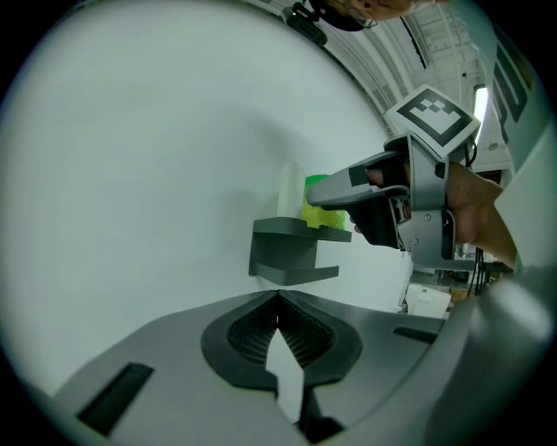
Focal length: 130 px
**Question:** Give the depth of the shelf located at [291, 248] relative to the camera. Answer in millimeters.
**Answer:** 262 mm

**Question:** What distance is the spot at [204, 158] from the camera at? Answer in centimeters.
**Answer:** 18 cm

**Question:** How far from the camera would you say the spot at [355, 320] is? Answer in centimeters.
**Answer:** 5 cm

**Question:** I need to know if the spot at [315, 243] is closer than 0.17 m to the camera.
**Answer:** No

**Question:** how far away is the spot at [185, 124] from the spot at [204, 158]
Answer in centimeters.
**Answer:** 7 cm

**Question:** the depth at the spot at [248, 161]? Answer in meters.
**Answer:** 0.22 m

